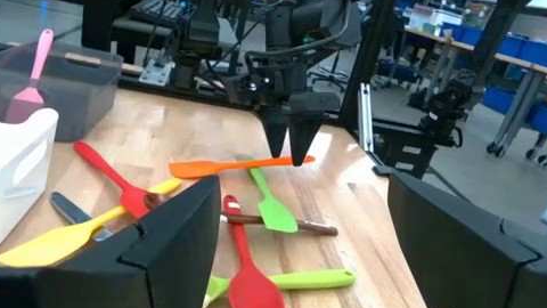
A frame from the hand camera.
Is the orange utensil at pixel <186, 169> or the pink spatula at pixel <29, 102> nearer my end effector? The orange utensil
